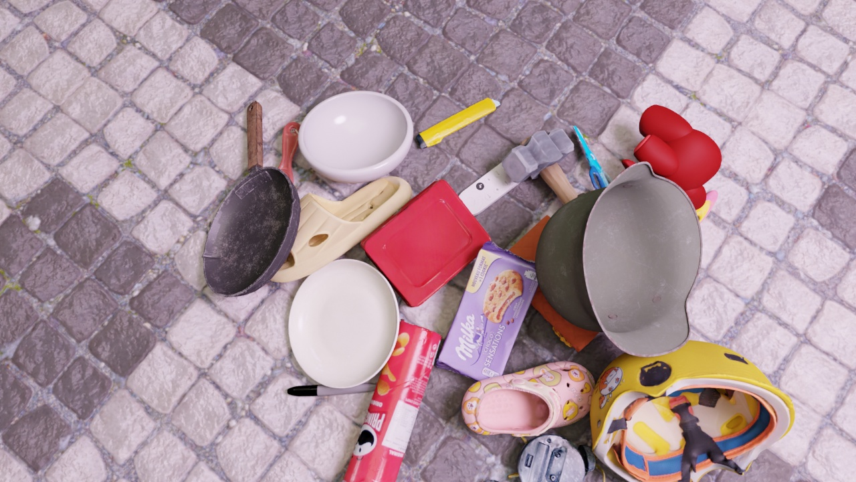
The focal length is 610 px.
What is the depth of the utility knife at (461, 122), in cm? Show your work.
Edge pixels: (417, 145), (497, 100)
Physical size across the view: about 15.0 cm
Apparent size = sqrt((497 - 417)^2 + (145 - 100)^2) = 92 px
Distance = focal length * physical size / apparent size = 610 * 15.0 / 92 = 99.5 cm
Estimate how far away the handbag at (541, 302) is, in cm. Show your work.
Edge pixels: (529, 229), (579, 351)
Physical size across the view: about 19.5 cm
Apparent size = sqrt((579 - 529)^2 + (351 - 229)^2) = 132 px
Distance = focal length * physical size / apparent size = 610 * 19.5 / 132 = 90.1 cm
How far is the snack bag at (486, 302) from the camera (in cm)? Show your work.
Edge pixels: (513, 253), (466, 376)
Physical size across the view: about 18.6 cm
Apparent size = sqrt((513 - 466)^2 + (376 - 253)^2) = 132 px
Distance = focal length * physical size / apparent size = 610 * 18.6 / 132 = 86.0 cm
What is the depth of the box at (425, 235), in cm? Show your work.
Edge pixels: (385, 277), (467, 207)
Physical size across the view: about 15.6 cm
Apparent size = sqrt((467 - 385)^2 + (277 - 207)^2) = 108 px
Distance = focal length * physical size / apparent size = 610 * 15.6 / 108 = 88.1 cm
